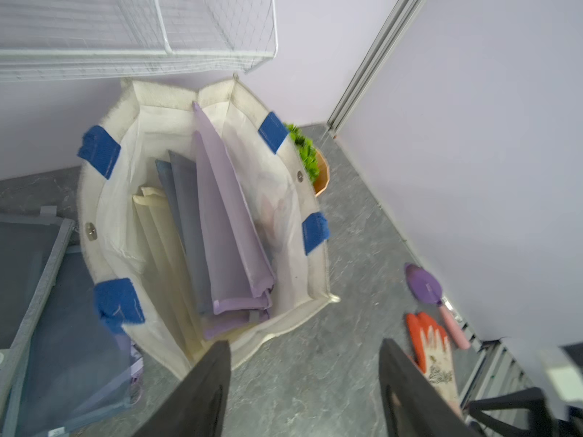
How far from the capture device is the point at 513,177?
1.571 feet

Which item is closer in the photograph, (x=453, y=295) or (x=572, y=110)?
(x=572, y=110)

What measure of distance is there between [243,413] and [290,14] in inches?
23.70

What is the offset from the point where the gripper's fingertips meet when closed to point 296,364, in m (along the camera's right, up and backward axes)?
(0.005, -0.182, -0.324)

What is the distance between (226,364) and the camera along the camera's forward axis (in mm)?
85

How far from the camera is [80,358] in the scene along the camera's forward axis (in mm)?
332

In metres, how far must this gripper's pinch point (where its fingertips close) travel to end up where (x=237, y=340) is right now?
0.166

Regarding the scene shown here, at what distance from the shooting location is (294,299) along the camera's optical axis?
276 millimetres

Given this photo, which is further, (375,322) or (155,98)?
(375,322)

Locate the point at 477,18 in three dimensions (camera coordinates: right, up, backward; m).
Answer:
(0.348, 0.352, -0.444)

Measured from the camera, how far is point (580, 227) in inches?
17.02

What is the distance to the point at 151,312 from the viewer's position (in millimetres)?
235

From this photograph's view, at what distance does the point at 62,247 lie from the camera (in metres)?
0.371

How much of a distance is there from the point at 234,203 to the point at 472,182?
1.730 feet

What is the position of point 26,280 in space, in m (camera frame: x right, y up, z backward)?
(-0.361, -0.080, -0.348)

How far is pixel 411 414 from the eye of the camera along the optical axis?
6.4 centimetres

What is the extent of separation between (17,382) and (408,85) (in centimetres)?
81.0

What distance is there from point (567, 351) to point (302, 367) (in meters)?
0.335

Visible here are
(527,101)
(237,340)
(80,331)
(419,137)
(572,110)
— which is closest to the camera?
(237,340)

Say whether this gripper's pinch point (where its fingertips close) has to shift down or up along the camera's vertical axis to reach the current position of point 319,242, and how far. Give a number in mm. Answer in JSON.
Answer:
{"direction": "up", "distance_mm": 25}

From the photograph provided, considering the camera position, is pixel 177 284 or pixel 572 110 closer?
pixel 177 284

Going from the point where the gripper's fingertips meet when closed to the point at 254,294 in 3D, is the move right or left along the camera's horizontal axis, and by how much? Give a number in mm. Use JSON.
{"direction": "left", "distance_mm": 46}

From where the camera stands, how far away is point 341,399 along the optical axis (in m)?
0.421

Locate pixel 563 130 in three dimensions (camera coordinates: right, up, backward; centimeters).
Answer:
(47.2, 14.3, -40.9)

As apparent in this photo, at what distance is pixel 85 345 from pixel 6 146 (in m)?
0.282

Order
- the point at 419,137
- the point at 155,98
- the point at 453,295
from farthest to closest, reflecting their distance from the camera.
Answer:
the point at 453,295
the point at 419,137
the point at 155,98

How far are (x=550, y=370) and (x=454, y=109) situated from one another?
0.487m
